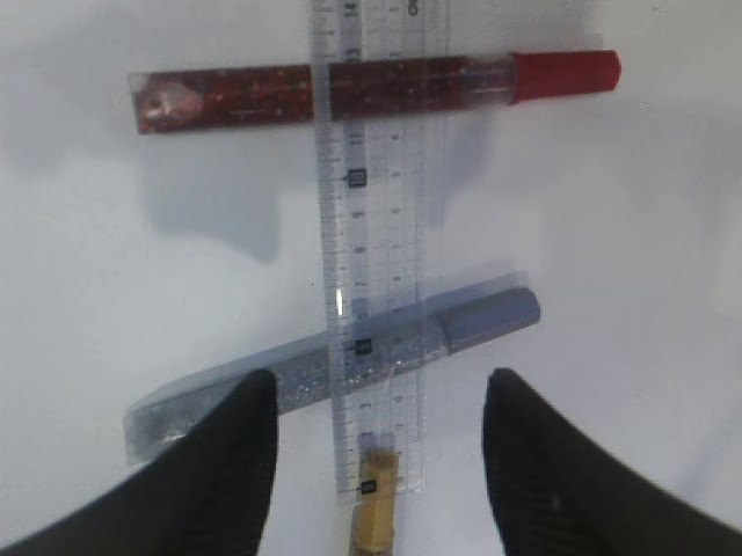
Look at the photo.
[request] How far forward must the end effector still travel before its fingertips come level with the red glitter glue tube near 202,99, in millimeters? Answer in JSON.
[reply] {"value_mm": 41}
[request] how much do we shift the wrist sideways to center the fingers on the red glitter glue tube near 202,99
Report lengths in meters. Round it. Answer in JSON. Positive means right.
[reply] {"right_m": -0.04}
